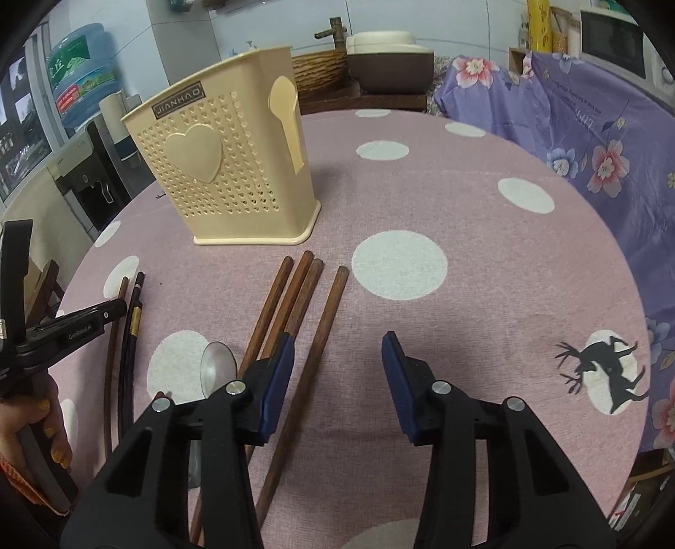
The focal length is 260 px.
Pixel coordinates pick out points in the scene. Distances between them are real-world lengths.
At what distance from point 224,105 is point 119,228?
0.380 meters

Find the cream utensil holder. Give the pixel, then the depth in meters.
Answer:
(228, 169), 0.168 meters

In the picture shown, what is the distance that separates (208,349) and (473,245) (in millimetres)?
210

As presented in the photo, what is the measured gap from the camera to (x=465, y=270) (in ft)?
0.571

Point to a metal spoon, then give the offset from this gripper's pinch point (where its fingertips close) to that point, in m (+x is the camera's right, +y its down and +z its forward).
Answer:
[217, 365], offset (-0.075, 0.021, 0.011)

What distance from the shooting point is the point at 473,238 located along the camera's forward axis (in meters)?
0.193

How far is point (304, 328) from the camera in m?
0.165

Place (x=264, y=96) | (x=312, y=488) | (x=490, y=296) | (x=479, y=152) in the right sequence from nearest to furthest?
(x=312, y=488) < (x=264, y=96) < (x=490, y=296) < (x=479, y=152)

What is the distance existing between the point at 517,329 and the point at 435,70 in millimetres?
776

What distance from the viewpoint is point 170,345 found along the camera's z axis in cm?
16.9

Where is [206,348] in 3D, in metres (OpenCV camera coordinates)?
(-0.087, 0.050, 0.150)

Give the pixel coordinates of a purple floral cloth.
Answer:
[591,127]

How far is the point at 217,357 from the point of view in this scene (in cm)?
14.3

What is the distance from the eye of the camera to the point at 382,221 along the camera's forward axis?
22.2 centimetres

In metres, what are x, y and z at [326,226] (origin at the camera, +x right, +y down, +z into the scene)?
(-0.010, -0.040, 0.228)

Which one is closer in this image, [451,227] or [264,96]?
[264,96]

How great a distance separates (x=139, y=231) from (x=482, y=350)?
43.6cm

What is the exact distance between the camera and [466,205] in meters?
0.222

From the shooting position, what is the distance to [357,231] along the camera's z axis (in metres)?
0.218

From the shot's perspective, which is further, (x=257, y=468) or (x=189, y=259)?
(x=189, y=259)
